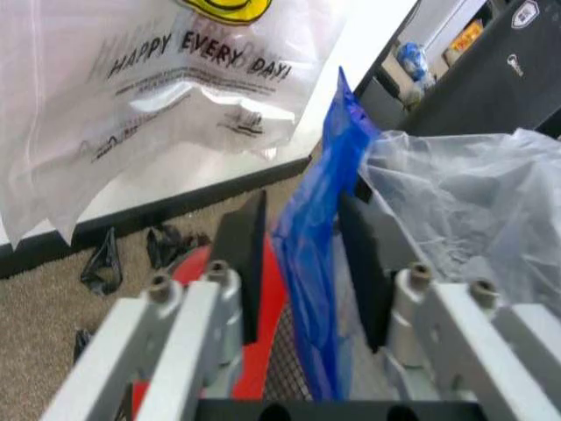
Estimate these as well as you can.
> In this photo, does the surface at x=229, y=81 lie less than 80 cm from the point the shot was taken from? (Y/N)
Y
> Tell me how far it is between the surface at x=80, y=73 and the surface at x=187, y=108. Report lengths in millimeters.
about 146 mm
